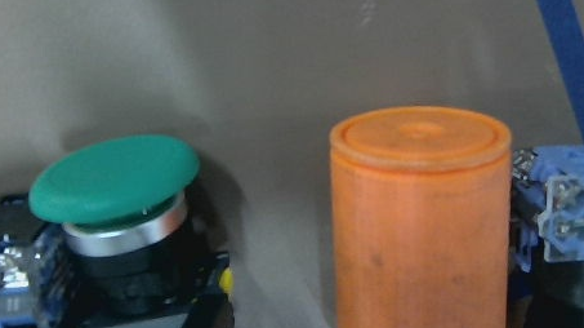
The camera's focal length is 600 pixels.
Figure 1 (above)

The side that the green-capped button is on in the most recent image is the left.
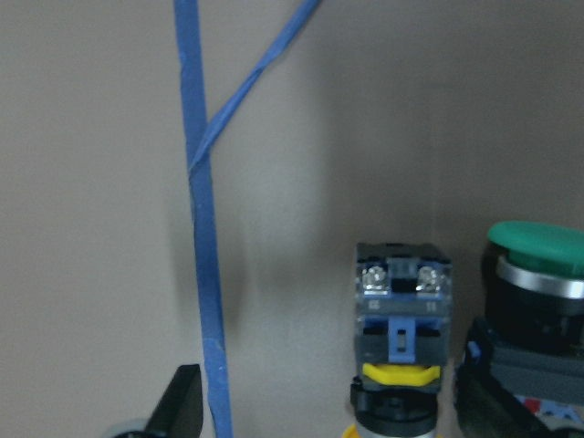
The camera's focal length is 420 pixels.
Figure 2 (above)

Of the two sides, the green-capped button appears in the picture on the right.
